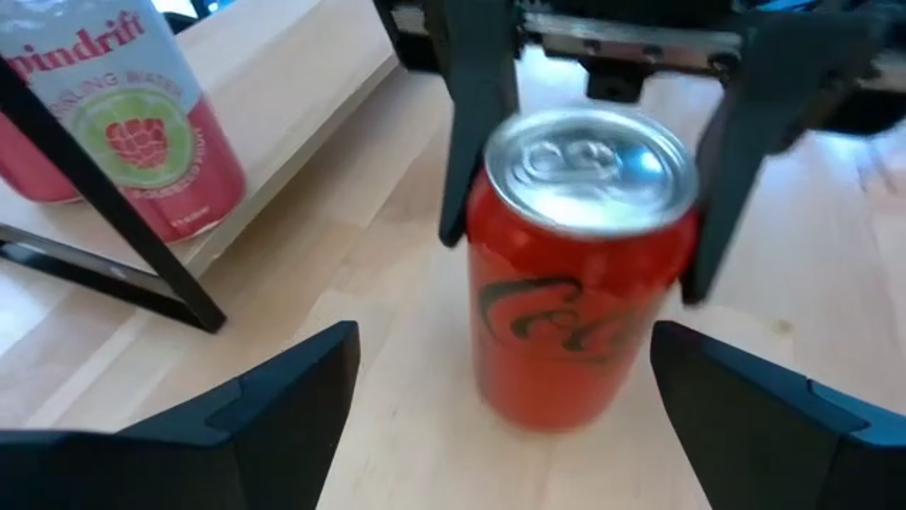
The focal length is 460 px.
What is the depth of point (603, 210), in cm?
10.7
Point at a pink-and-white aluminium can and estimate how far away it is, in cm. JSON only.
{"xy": [92, 51], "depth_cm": 14.9}
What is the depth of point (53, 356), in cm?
23.6
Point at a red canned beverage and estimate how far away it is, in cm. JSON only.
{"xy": [581, 220], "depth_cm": 10.5}
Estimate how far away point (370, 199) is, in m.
0.301
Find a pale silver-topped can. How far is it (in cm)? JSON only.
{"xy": [592, 172], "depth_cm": 11.6}
